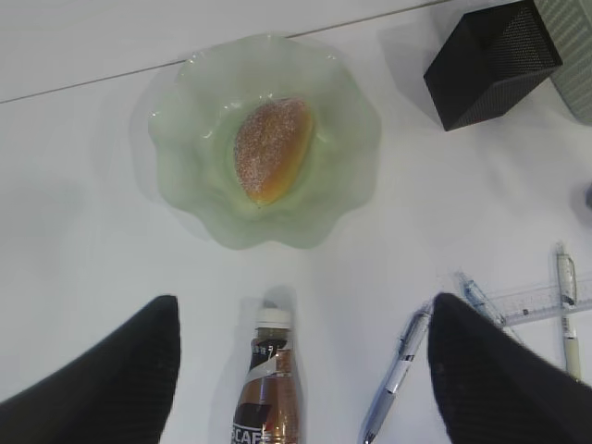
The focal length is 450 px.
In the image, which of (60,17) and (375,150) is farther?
(60,17)

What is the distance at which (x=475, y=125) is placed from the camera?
1.675ft

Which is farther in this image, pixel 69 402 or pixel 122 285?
pixel 122 285

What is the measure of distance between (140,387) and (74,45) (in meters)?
0.498

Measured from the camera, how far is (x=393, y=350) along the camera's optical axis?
44.4 centimetres

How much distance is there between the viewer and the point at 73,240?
447 mm

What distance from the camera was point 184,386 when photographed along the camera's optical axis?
42.3 cm

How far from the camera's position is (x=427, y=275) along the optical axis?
465 mm

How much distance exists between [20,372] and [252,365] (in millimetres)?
213

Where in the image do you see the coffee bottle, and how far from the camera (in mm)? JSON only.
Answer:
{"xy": [267, 394], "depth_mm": 380}

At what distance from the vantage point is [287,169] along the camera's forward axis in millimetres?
425

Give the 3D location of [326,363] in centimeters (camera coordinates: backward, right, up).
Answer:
(-43.7, 2.9, -15.0)

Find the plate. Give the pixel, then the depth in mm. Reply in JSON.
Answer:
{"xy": [186, 139], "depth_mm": 454}

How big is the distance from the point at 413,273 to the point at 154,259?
0.851ft

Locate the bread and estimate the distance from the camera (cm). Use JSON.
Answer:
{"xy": [271, 160], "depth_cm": 41.5}

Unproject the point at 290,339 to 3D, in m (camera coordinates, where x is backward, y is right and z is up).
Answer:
(-0.414, -0.005, -0.120)

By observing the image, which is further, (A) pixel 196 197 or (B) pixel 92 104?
(B) pixel 92 104

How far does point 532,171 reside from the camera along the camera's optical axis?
0.502 metres

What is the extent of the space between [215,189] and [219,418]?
21.6cm

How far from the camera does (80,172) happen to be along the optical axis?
0.463 meters
